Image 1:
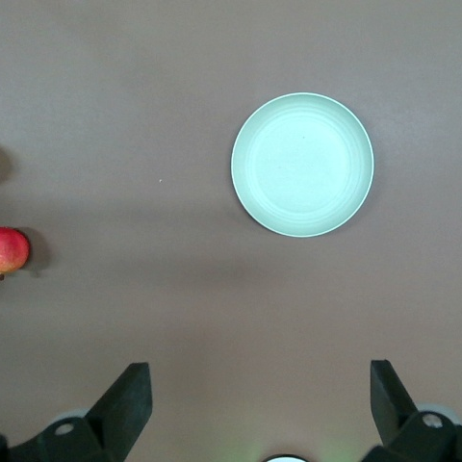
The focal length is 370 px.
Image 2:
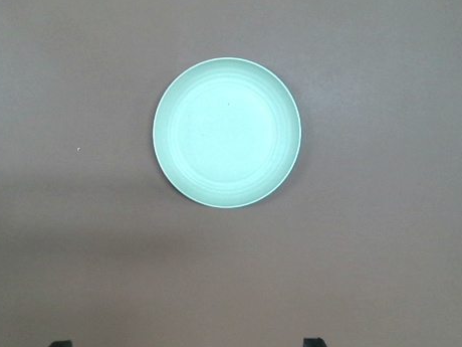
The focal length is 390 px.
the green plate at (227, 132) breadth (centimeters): 22.9
